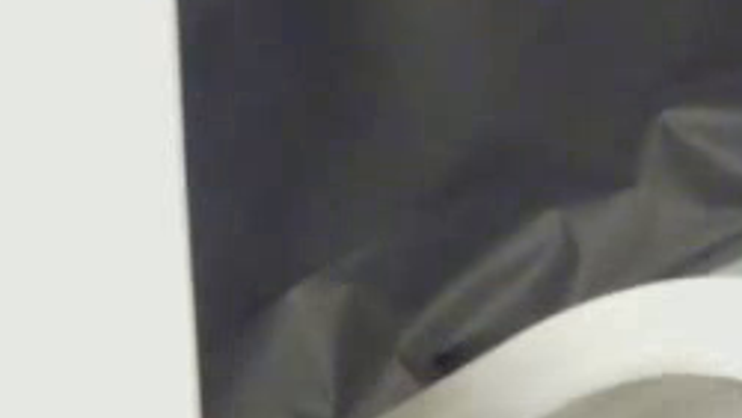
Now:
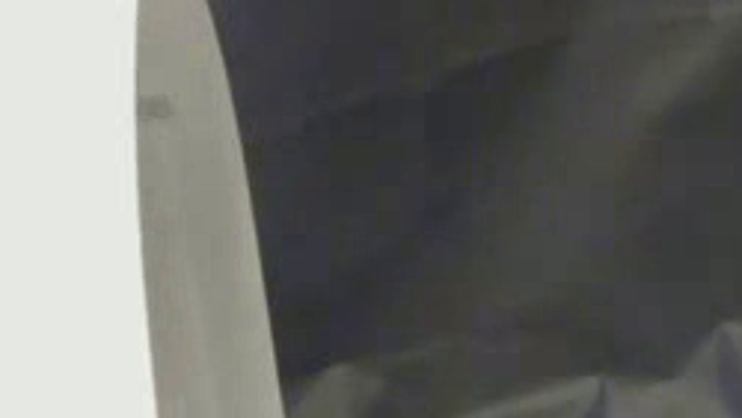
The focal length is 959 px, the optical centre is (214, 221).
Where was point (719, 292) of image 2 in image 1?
[639, 86]
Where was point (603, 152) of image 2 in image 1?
out of view
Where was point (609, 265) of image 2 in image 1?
[512, 105]
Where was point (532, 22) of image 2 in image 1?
out of view
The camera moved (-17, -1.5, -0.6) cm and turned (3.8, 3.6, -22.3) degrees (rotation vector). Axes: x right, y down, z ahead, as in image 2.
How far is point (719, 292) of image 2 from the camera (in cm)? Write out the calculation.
Same point in image 1: (639, 86)
Lens distortion: too large to triangulate
Depth ≈ 100.5 cm
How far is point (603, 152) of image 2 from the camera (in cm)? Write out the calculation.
Same point in image 1: out of view, so can't triangulate
Depth ≈ 97.0 cm
